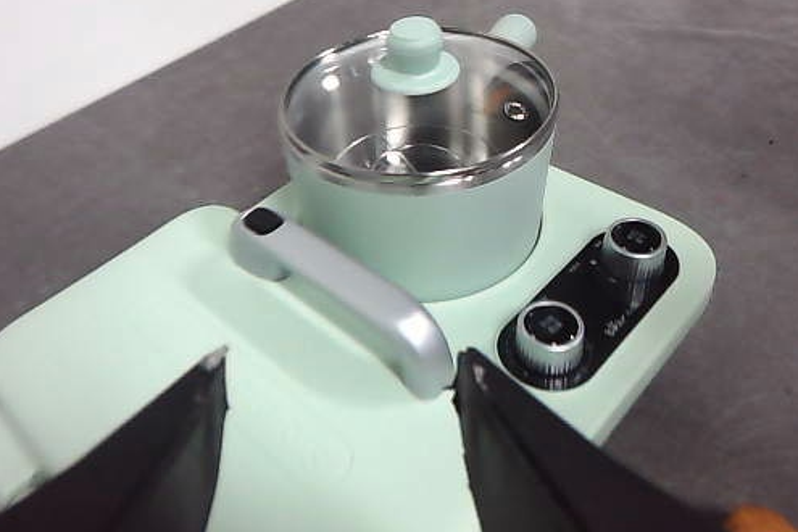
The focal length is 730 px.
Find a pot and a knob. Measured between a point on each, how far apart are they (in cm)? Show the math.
Pot: pixel (381, 191), depth ≈ 36.8 cm
Knob: pixel (548, 326), depth ≈ 37.1 cm
Offset in the image plane ≈ 10.9 cm
Depth offset = 37.1 − 36.8 = 0.3 cm
Distance = √(offset in the image plane² + depth offset²) = √(10.9² + 0.3²) = 10.9 cm
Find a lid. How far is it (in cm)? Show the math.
Location: (460, 134)
Edges: (282, 103), (556, 103)
Size in pixels = 556 − 282 = 274 px
True size ≈ 15.5 cm
Distance = focal length × true size / size in pixels = 730 × 15.5 / 274 = 41.3 cm
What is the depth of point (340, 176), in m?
0.377
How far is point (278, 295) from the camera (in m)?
0.386
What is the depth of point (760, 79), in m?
0.647
